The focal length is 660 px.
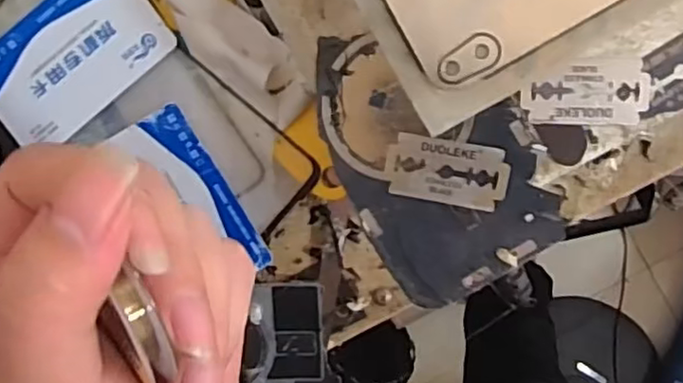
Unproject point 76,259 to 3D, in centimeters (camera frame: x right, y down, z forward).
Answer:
(-5.5, 1.4, 13.7)

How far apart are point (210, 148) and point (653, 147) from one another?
0.660 ft

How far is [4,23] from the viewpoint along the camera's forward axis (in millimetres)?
291

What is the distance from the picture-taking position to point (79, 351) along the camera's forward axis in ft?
0.47

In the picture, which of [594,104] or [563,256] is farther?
[563,256]

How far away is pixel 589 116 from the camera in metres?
0.22

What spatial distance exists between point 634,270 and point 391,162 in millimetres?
1252

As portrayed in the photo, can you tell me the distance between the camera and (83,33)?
28.7 centimetres

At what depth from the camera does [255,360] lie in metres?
0.33

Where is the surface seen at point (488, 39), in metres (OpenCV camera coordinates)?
(0.038, -0.040, 0.171)

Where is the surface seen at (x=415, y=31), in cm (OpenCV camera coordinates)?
(1.9, -4.2, 17.2)

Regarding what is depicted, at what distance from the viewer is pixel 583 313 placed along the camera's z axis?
1.34 metres

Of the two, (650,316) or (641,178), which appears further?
(650,316)

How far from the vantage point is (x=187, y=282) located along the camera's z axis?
161mm

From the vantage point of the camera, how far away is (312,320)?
32.1 centimetres

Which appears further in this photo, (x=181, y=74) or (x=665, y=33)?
(x=181, y=74)

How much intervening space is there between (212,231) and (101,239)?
0.182 ft

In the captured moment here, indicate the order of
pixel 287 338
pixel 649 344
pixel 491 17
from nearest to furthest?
pixel 491 17, pixel 287 338, pixel 649 344

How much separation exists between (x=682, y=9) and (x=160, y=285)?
18.7 centimetres

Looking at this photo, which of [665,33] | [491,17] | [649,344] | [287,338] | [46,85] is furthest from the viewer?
[649,344]

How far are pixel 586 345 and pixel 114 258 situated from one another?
4.417 feet

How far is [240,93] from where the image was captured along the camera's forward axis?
11.44 inches

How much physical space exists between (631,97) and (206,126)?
175 millimetres
